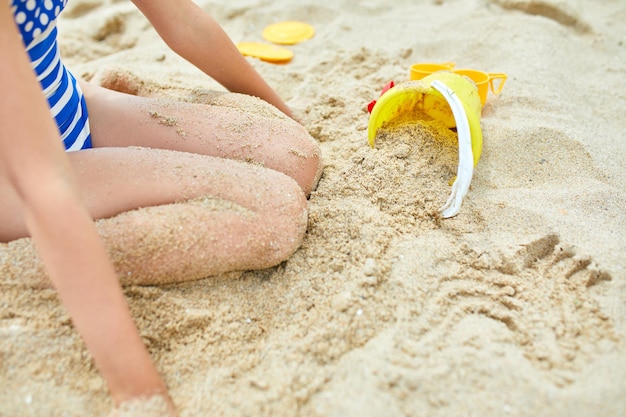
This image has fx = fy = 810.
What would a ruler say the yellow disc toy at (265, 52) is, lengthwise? 0.09 m
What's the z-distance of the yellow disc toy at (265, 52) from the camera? 1.23 m
